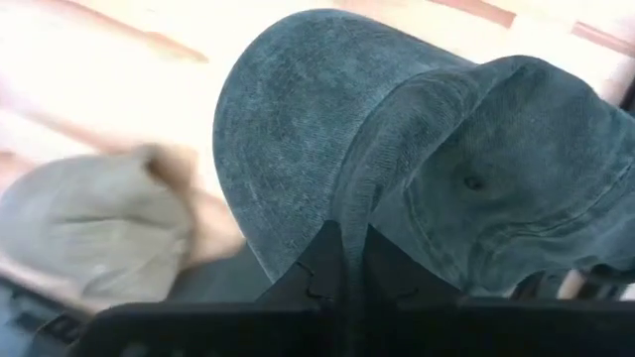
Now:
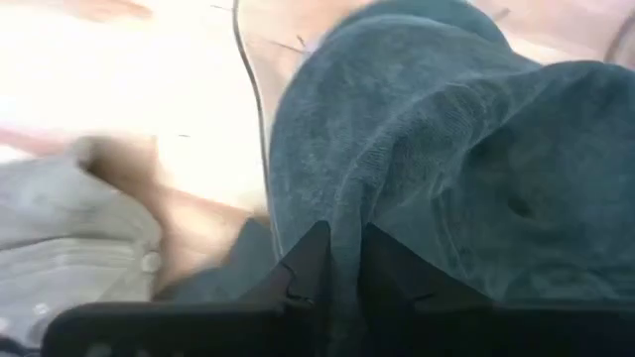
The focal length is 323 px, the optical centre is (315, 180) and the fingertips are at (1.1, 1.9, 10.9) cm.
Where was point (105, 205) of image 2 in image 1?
[154, 198]
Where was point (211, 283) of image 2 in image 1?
[224, 268]
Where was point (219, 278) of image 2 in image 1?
[231, 265]
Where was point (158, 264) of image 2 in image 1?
[185, 248]
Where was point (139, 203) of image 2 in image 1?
[178, 200]
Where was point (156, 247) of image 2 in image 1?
[185, 235]
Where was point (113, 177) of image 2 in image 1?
[159, 176]
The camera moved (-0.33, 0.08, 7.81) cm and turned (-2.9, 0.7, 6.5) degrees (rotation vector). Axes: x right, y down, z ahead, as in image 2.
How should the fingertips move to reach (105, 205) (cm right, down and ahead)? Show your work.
Match in image 1: (154, 198)
Lens distortion: small
With the camera's turn undone = (154, 198) rotated by (2.9, -0.7, -6.5) degrees = (152, 200)
Disparity in x = 152 − 105 = 47 px
Pixels from centre = 152 − 315 = -163 px
Depth = (focal length × move right − pixels from centre × move ahead) ÷ disparity = (323 × (-0.33) − (-163) × 7.81) ÷ 47 = (-106.59 − (-1273.03)) ÷ 47 = 1166.44 ÷ 47 = 24.8 cm
Right of the camera ≈ -16.3 cm
Down from the camera ≈ 2.0 cm
From the fingertips = (right, down, depth) − fingertips = (-16.3, 2.0, 24.8) − (1.1, 1.9, 10.9) = (-17.4, 0.1, 13.9) cm
Is that point where the fingertips would close? no
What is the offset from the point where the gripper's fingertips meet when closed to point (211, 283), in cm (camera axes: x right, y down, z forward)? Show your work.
Match in image 1: (224, 268)
Lens distortion: small
With the camera's turn undone = (224, 268) rotated by (2.9, -0.7, -6.5) degrees = (231, 261)
Disparity in y = 261 − 283 = -22 px
Pixels from centre = 261 − 180 = 81 px
Depth = (focal length × move down − pixels from centre × move ahead) ÷ disparity = (323 × 0.08 − 81 × 7.81) ÷ (-22) = (25.84 − 632.61) ÷ (-22) = -606.77 ÷ (-22) = 27.6 cm
Right of the camera = (x − centre x) × depth ÷ focal length = (211 − 315) × 27.6 ÷ 323 = -8.9 cm
Down from the camera = (y − centre y) × depth ÷ focal length = (283 − 180) × 27.6 ÷ 323 = 8.8 cm
From the fingertips = (right, down, depth) − fingertips = (-8.9, 8.8, 27.6) − (1.1, 1.9, 10.9) = (-10.0, 6.9, 16.7) cm
Is that point where the fingertips would close? no
